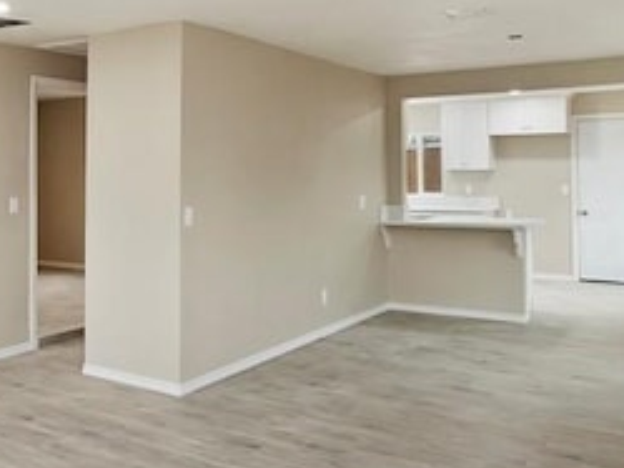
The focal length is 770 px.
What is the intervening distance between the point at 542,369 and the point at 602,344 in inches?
44.1

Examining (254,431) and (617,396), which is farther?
(617,396)

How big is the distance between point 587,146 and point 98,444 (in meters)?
7.68

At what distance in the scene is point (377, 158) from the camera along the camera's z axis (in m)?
7.85

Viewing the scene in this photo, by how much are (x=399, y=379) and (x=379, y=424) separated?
99 centimetres

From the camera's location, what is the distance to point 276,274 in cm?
597

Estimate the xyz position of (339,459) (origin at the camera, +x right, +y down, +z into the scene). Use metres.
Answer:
(0.10, 1.09, 4.03)

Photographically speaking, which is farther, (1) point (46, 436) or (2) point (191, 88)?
(2) point (191, 88)

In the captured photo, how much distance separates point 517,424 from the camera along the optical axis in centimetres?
472

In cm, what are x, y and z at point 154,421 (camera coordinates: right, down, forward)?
(-91, 105, 441)

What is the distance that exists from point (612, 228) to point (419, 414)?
6.02 m

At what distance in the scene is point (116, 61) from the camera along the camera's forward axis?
4951 millimetres

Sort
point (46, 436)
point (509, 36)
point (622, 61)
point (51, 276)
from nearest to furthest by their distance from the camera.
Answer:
point (46, 436) < point (509, 36) < point (622, 61) < point (51, 276)

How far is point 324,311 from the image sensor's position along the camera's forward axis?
6.77 m

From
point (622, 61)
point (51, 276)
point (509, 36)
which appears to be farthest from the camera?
point (51, 276)

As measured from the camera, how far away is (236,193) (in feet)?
17.7

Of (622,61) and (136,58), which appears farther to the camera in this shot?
(622,61)

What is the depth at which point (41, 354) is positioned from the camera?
574 centimetres

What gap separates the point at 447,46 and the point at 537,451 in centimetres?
314

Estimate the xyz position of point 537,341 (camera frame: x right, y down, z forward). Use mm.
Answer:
(1750, 832, 6852)

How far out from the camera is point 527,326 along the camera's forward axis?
7.43 metres

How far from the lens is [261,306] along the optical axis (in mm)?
5792

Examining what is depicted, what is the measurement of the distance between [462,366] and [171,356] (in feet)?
7.20
